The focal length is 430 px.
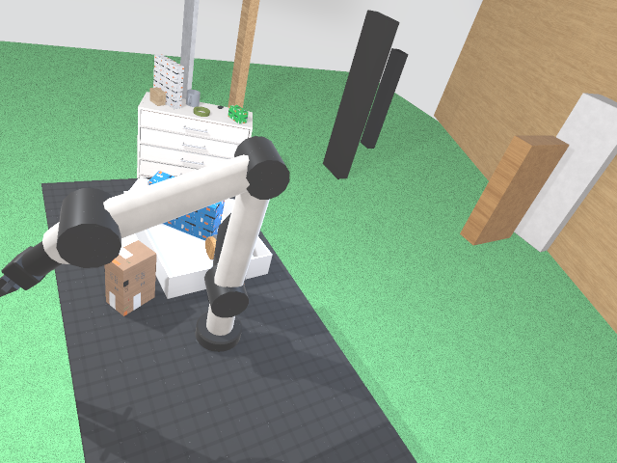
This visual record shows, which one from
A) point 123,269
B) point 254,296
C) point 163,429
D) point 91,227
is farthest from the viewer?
point 254,296

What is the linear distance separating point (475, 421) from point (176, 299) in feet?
5.774

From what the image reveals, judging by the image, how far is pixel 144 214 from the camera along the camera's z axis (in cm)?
66.9

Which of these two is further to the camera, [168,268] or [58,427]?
[58,427]

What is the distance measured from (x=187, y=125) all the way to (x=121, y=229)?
2.304 meters

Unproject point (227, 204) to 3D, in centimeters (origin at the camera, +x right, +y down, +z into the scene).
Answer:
(-26.9, -9.1, 143.1)

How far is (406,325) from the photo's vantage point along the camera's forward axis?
2.607 meters

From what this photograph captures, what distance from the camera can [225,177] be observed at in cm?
74.0

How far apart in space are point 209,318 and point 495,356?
213.2cm

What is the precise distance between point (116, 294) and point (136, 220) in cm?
43.9

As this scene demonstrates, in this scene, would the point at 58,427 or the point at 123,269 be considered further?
the point at 58,427

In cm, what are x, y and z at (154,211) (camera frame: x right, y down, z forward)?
(-24.0, -3.1, 67.8)

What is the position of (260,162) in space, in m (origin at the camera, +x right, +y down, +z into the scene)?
(-0.083, -0.119, 0.751)

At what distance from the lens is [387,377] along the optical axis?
89.01 inches

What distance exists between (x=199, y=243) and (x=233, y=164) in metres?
0.618

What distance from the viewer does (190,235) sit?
1340mm

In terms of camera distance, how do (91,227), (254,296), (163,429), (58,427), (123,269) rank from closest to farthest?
1. (91,227)
2. (163,429)
3. (123,269)
4. (254,296)
5. (58,427)

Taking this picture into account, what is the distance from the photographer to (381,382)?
2227 mm

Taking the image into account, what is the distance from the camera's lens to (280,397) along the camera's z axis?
3.195ft

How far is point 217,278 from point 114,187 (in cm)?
72.4

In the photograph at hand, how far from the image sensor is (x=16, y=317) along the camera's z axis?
2.020 meters

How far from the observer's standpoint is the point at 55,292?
7.168 ft
